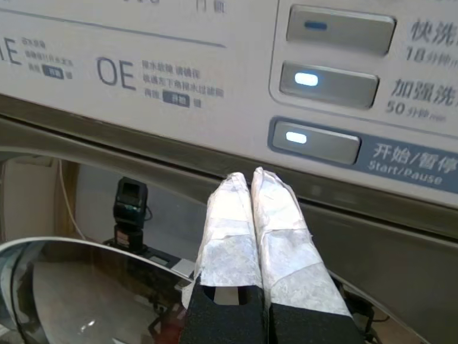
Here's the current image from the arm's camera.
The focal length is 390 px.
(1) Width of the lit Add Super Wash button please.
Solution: 11 mm.
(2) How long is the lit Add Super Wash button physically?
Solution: 31 mm.
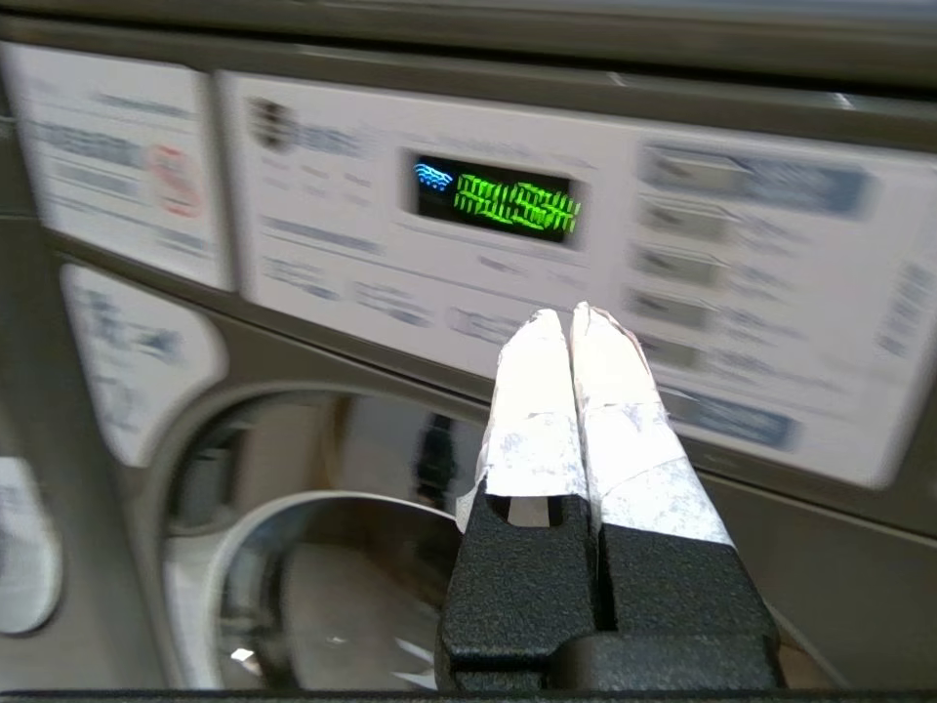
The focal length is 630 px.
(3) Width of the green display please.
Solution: 24 mm.
